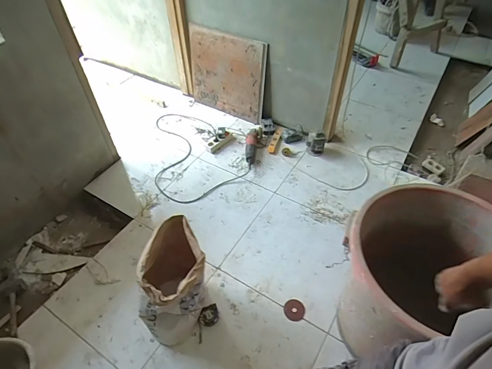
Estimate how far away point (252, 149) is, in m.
1.818
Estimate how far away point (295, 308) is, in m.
1.258
